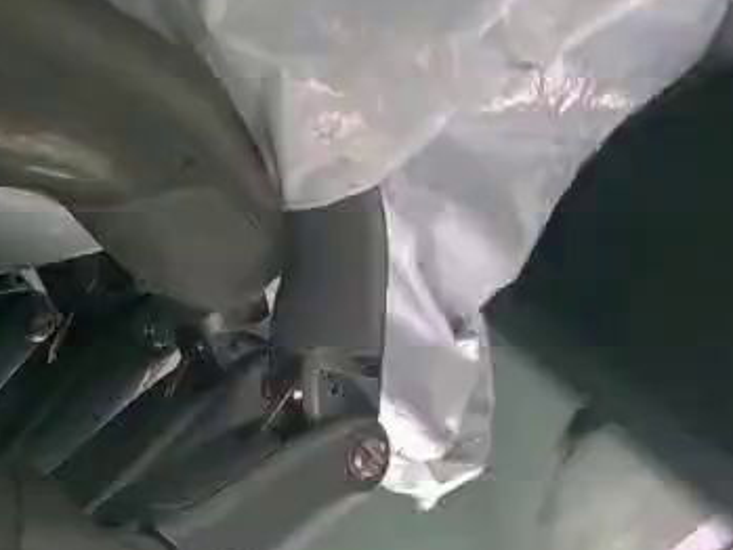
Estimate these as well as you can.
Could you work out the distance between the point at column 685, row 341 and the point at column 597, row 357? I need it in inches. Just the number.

1.0

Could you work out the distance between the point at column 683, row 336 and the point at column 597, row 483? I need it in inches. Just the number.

10.5

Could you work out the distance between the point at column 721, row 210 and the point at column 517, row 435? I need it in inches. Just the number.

6.7

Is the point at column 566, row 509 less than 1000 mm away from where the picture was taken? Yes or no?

Yes.

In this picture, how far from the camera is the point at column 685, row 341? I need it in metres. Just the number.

0.269

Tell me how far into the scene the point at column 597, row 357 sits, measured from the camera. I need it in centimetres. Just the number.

27.5

